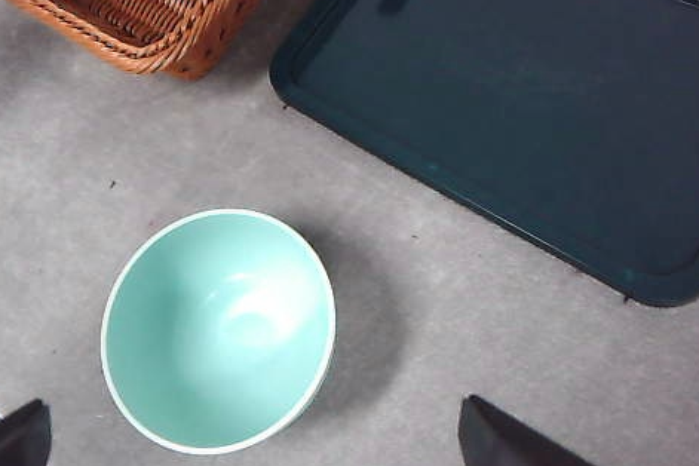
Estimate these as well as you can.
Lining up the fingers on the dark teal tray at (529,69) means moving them 14.8 centimeters right and 3.6 centimeters up.
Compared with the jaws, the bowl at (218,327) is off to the left.
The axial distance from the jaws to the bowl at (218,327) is 23.1 centimeters.
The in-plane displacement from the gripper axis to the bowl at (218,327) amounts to 2.1 centimeters left and 9.9 centimeters down.
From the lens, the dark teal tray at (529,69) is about 36.5 centimeters away.
